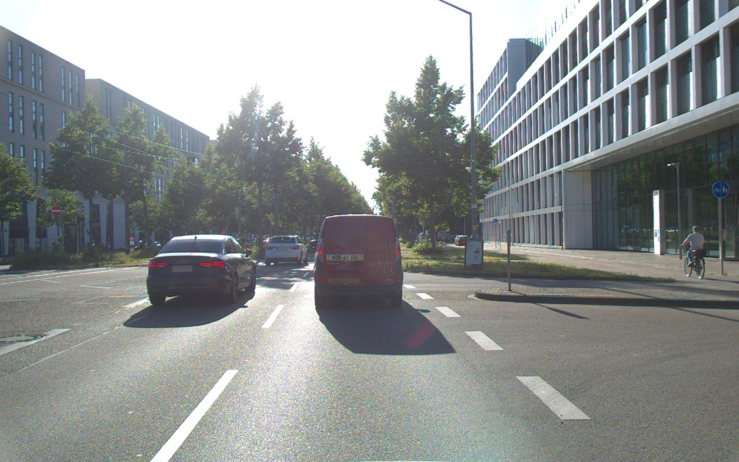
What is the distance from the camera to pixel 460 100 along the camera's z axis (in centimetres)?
3864

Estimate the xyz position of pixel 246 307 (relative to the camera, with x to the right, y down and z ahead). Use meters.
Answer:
(-2.42, 1.43, 12.47)

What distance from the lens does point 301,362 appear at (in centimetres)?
729

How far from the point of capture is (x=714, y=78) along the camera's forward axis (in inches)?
1144

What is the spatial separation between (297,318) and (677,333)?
19.7 feet

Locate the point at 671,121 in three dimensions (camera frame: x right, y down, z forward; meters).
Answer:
(15.89, -5.47, 32.95)

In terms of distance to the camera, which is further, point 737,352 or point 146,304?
point 146,304

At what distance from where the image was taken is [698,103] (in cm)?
3025

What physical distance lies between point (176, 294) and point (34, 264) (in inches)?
868

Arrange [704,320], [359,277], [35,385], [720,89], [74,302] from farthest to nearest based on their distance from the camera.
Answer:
[720,89] → [74,302] → [359,277] → [704,320] → [35,385]

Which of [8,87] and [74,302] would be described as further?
[8,87]

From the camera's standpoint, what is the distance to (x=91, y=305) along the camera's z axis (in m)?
13.4

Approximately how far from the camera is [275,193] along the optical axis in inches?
1675

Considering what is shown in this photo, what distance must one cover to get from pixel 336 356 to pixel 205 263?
531 centimetres

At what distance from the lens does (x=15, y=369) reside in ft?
23.5

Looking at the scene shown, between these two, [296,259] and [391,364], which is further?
[296,259]

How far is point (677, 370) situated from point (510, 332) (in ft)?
8.90

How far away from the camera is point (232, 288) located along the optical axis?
13.0 metres

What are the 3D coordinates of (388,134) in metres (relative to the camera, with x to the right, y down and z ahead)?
(1.21, -5.87, 40.16)

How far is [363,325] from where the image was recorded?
33.6 ft

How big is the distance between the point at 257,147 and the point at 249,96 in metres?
3.25

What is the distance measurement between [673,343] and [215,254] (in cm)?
828

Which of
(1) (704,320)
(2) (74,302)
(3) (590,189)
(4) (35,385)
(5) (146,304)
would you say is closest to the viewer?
(4) (35,385)
